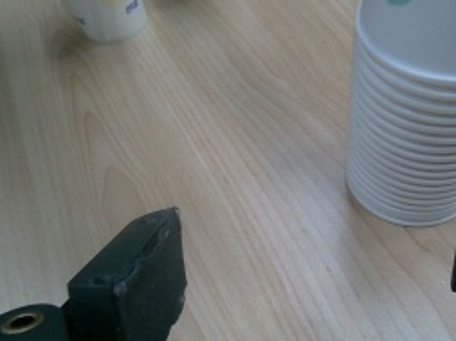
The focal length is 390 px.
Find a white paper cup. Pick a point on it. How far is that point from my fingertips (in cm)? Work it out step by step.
Where the fingertips would meet: at (318, 233), depth ≈ 11.2 cm
White paper cup: at (109, 15), depth ≈ 29.7 cm
Forward = object depth - fingertip depth = 29.7 - 11.2 = 18.5 cm
Right of the fingertips ≈ -14.5 cm
Down from the fingertips ≈ -15.6 cm
Straight-line distance = √(forward² + right² + down²) = √(18.5² + (-14.5)² + (-15.6)²) = 28.2 cm
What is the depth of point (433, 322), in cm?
17.8
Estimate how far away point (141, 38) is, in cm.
31.4
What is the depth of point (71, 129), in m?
0.267
